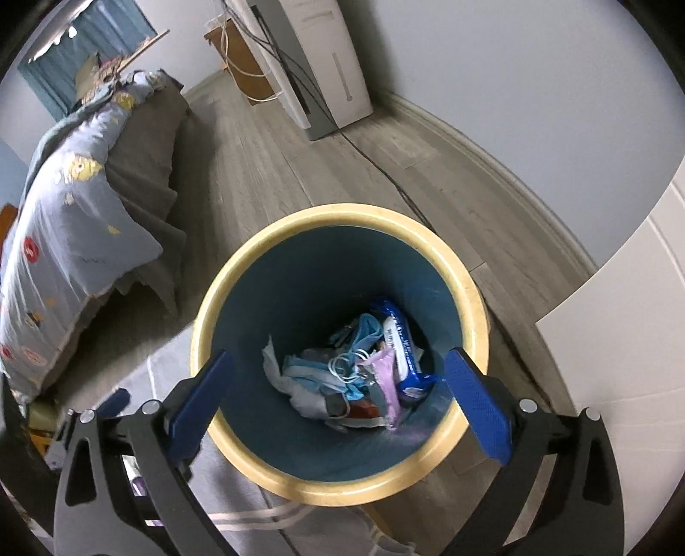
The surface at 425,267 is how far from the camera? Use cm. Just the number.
21.8
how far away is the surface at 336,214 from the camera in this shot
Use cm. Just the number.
24.0
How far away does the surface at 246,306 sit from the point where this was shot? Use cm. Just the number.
27.3
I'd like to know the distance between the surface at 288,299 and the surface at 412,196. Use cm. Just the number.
38.6
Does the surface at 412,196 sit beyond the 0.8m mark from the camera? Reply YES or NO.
NO
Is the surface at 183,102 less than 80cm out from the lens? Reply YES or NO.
NO
